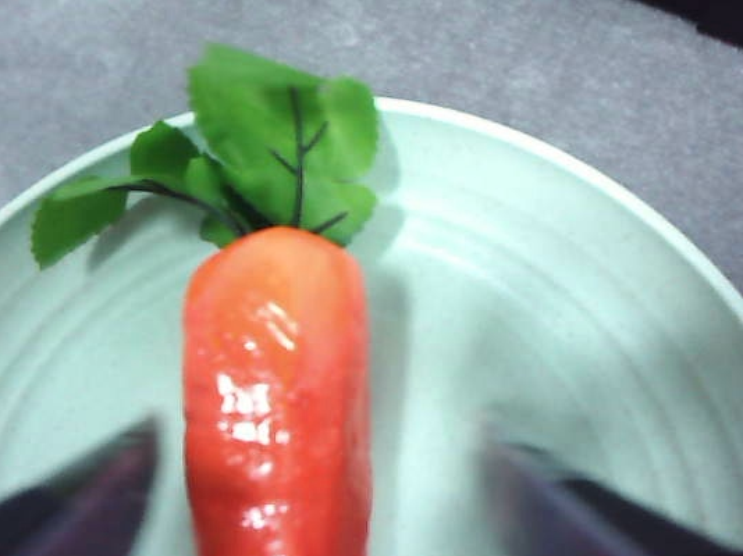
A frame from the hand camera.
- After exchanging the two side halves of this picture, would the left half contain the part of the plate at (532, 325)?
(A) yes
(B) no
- A
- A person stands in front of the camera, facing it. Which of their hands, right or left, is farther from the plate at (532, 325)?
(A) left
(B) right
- B
